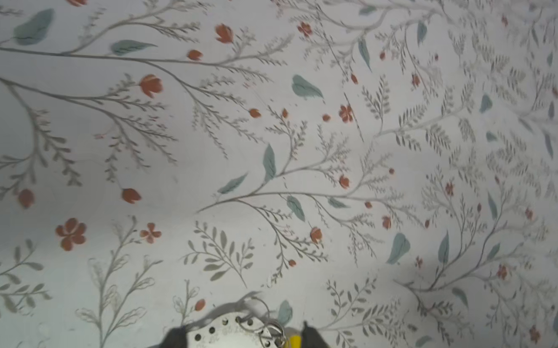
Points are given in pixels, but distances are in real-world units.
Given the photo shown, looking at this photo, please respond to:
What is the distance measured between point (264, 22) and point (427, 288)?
272 millimetres

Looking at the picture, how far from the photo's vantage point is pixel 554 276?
38.3 centimetres

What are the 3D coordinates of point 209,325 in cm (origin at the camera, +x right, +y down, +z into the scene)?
(-4.8, 9.5, 18.2)

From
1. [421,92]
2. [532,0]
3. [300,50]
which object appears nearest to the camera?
[300,50]

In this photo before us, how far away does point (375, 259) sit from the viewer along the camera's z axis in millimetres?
260

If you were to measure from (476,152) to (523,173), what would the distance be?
0.288 feet

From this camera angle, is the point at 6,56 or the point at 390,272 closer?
the point at 6,56

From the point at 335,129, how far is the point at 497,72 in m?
0.28

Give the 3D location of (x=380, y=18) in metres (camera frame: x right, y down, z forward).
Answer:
(0.104, -0.154, 0.319)

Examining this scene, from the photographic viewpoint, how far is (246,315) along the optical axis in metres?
0.20

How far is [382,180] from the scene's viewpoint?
0.28 metres

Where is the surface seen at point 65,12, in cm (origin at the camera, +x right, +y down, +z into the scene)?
(-14.3, -10.1, 17.3)

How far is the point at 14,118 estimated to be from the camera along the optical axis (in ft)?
0.49

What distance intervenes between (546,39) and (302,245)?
51.6 cm

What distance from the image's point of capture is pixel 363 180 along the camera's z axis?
0.27m

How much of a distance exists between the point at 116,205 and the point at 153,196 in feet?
0.08

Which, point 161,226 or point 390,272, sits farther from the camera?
point 390,272

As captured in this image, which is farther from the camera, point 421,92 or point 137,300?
point 421,92

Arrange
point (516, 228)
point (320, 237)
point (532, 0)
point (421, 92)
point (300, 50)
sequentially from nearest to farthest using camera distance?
point (320, 237) < point (300, 50) < point (421, 92) < point (516, 228) < point (532, 0)

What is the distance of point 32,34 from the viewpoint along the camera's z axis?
0.16 m

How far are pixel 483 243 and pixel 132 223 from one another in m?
0.35

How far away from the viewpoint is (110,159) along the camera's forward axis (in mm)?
172

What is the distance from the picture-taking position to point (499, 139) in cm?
38.1
